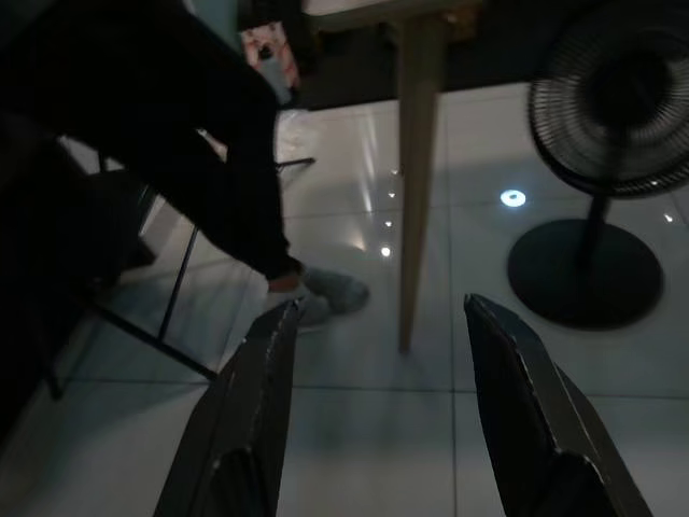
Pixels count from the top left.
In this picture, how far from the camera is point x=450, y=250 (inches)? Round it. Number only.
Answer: 43
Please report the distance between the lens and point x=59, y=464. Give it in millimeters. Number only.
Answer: 891
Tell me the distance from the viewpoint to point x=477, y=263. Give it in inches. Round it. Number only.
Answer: 41
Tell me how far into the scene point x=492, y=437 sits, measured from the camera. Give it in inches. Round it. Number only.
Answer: 3
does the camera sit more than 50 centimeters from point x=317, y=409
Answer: Yes
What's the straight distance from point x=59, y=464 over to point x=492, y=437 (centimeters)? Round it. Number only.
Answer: 108
